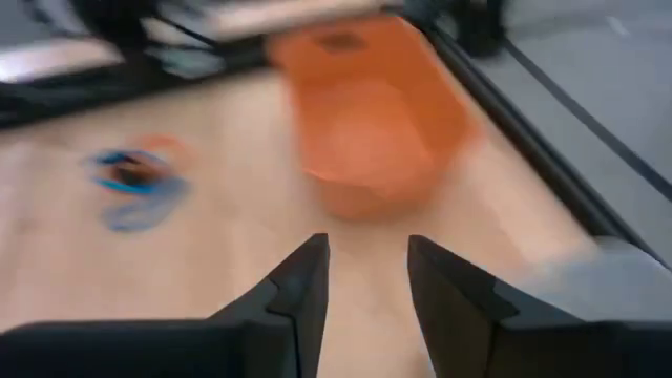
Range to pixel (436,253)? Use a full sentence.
The depth of pixel (436,253) is 9.0 centimetres.

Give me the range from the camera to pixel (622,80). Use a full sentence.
Along the camera's viewing axis, pixel (622,80) is 175.6 centimetres out.

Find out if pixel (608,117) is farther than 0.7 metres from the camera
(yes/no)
yes

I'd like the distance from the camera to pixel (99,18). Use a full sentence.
The distance from the camera to pixel (99,18) is 34.6 centimetres.

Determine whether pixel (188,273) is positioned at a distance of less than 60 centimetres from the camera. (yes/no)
yes

